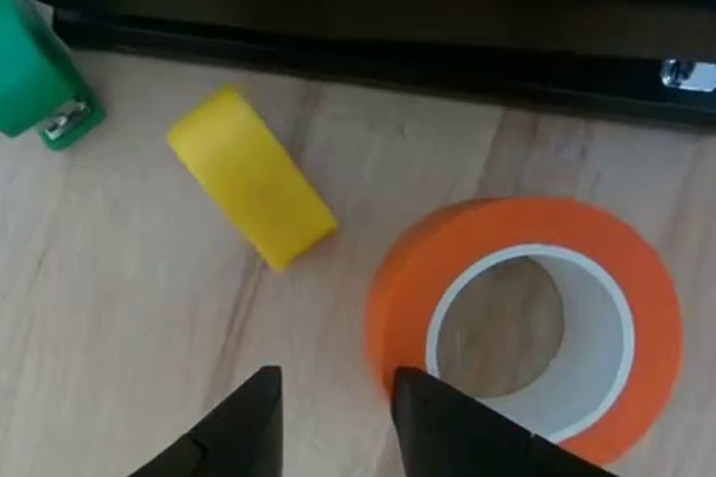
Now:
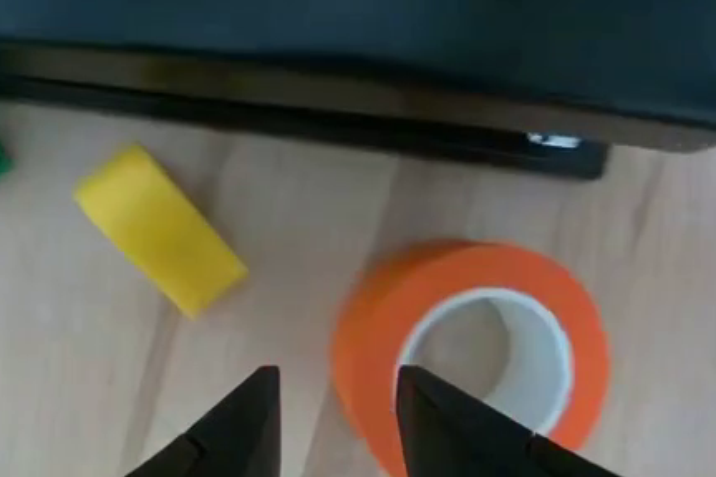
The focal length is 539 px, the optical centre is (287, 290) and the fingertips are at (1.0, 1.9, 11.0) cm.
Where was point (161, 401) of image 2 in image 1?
[242, 358]
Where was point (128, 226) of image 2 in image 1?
[218, 169]
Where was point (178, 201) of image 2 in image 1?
[269, 144]
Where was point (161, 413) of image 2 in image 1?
[242, 370]
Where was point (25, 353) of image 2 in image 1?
[111, 306]
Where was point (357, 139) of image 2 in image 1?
[459, 85]
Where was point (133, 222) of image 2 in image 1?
[222, 166]
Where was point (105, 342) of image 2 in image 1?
[188, 295]
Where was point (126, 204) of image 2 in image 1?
[217, 147]
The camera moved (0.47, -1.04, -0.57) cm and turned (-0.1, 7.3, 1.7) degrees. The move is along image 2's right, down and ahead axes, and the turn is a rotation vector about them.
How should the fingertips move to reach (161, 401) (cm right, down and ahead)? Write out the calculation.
In image 1: (242, 358)
Lens distortion: small
With the camera's turn undone = (242, 358) rotated by (0.1, -7.3, -1.7) degrees = (174, 361)
Parallax in y = 361 - 401 = -40 px
Pixels from centre = 361 - 290 = 71 px
Depth = (focal length * move down - pixels from centre * move ahead) / parallax = (539 * (-1.04) - 71 * (-0.57)) / (-40) = (-560.56 - (-40.47)) / (-40) = -520.09 / (-40) = 13.0 cm
Right of the camera = (x - centre x) * depth / focal length = (161 - 287) * 13.0 / 539 = -3.0 cm
Down from the camera = (y - centre y) * depth / focal length = (401 - 290) * 13.0 / 539 = 2.7 cm
From the fingertips = (right, down, depth) - fingertips = (-3.0, 2.7, 13.0) - (1.0, 1.9, 11.0) = (-4.0, 0.8, 2.0) cm
Is that point where the fingertips would close? no
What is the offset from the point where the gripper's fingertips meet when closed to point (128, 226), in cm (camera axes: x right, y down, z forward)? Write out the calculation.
In image 1: (218, 169)
Lens distortion: small
With the camera's turn undone = (218, 169) rotated by (0.1, -7.3, -1.7) degrees = (143, 168)
Parallax in y = 168 - 226 = -58 px
Pixels from centre = 168 - 290 = -122 px
Depth = (focal length * move down - pixels from centre * move ahead) / parallax = (539 * (-1.04) - (-122) * (-0.57)) / (-58) = (-560.56 - 69.54) / (-58) = -630.1 / (-58) = 10.9 cm
Right of the camera = (x - centre x) * depth / focal length = (128 - 287) * 10.9 / 539 = -3.2 cm
Down from the camera = (y - centre y) * depth / focal length = (226 - 290) * 10.9 / 539 = -1.3 cm
From the fingertips = (right, down, depth) - fingertips = (-3.2, -1.3, 10.9) - (1.0, 1.9, 11.0) = (-4.2, -3.2, -0.1) cm
Is that point where the fingertips would close? no
